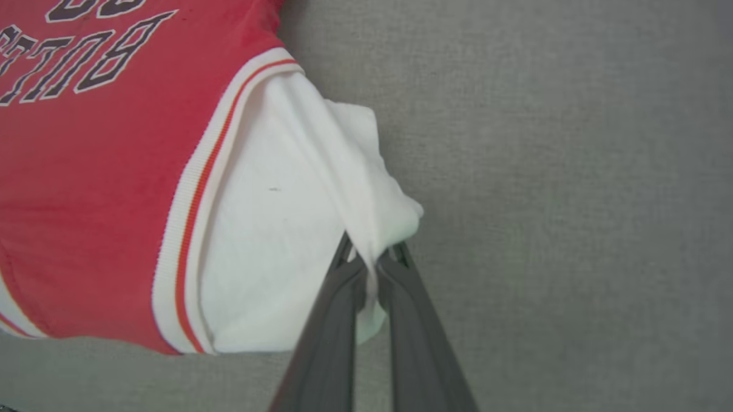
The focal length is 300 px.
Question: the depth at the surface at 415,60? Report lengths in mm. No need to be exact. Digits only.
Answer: 185

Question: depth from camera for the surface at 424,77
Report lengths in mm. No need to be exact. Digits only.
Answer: 183

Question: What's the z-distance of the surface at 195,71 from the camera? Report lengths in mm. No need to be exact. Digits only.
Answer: 163

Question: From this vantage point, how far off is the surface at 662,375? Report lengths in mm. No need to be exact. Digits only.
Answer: 158

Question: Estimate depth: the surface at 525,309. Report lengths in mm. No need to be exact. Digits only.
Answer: 165

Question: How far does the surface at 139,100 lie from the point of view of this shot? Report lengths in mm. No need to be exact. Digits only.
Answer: 167

